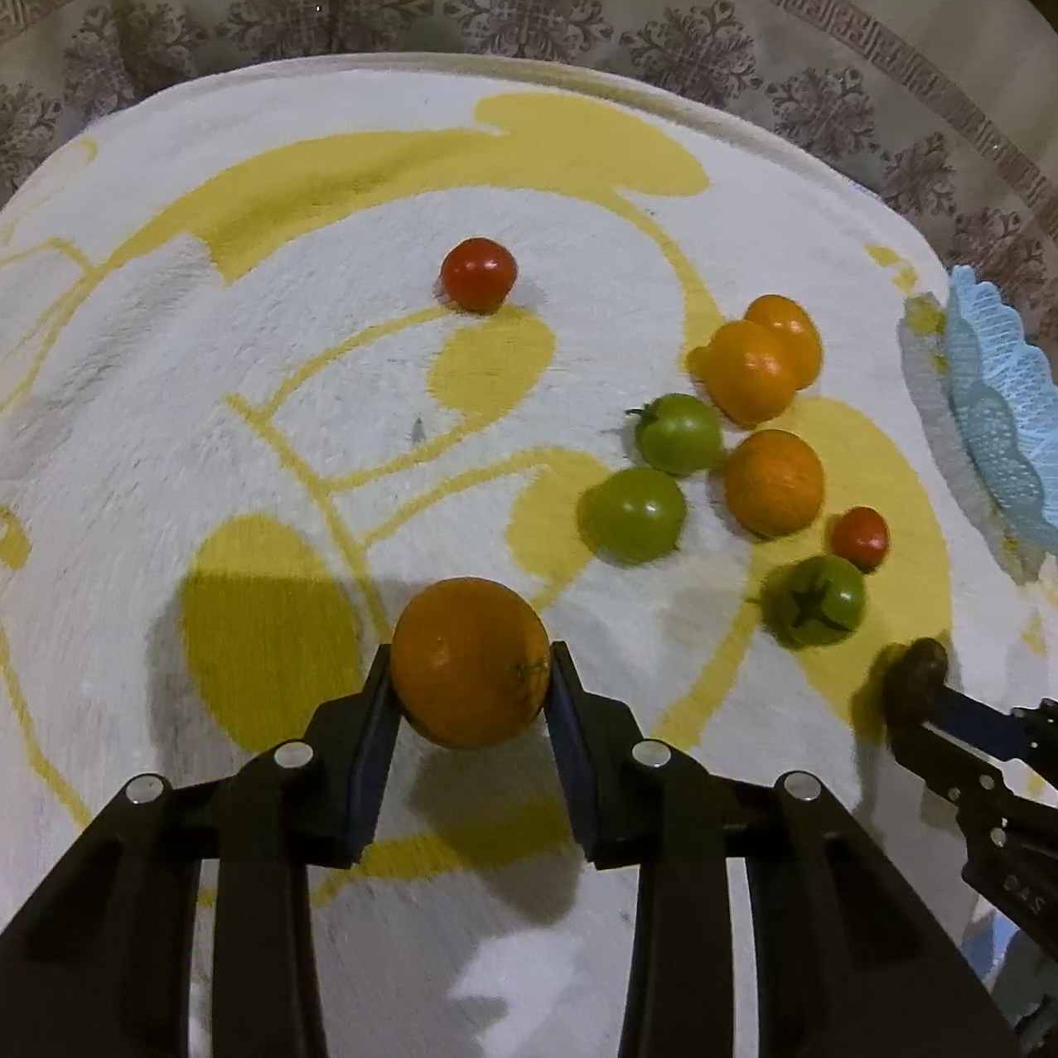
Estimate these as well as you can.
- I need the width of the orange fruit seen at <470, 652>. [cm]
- 3.3 cm
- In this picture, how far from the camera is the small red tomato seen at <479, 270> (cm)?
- 16.8 cm
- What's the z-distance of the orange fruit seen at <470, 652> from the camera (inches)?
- 3.8 in
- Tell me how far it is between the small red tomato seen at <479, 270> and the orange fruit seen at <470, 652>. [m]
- 0.137 m
